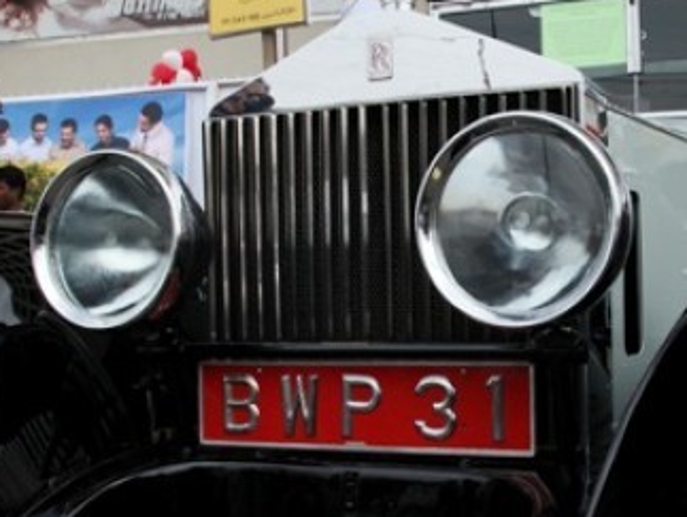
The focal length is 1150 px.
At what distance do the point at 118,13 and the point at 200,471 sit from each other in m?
14.6

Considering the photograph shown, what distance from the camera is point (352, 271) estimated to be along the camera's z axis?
2.10 m

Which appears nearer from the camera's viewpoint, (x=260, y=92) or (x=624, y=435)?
(x=624, y=435)

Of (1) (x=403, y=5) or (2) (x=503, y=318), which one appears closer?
(2) (x=503, y=318)

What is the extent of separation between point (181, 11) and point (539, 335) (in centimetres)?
1434

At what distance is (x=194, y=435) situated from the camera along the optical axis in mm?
2232

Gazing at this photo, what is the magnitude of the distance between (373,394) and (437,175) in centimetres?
43

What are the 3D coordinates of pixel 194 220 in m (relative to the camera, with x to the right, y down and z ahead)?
(-0.27, -0.07, 2.07)

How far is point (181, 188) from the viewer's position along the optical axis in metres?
2.07

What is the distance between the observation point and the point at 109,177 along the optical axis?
211cm

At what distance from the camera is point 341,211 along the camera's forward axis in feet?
6.92

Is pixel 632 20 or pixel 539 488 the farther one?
pixel 632 20

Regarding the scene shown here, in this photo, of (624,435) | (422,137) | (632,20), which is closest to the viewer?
(624,435)

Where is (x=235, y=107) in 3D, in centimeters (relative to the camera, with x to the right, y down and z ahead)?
(-21, -29, 225)

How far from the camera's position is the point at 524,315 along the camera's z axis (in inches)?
69.6

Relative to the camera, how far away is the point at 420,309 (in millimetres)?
2023

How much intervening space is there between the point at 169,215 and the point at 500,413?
675mm

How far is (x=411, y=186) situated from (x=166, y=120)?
5.03 metres

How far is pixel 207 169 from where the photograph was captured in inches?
89.2

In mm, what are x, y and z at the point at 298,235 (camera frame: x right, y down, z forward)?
(-83, -43, 2158)

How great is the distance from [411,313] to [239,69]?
44.1ft

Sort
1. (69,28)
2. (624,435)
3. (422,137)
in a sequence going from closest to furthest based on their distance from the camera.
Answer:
(624,435)
(422,137)
(69,28)

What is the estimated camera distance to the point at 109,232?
83.4 inches
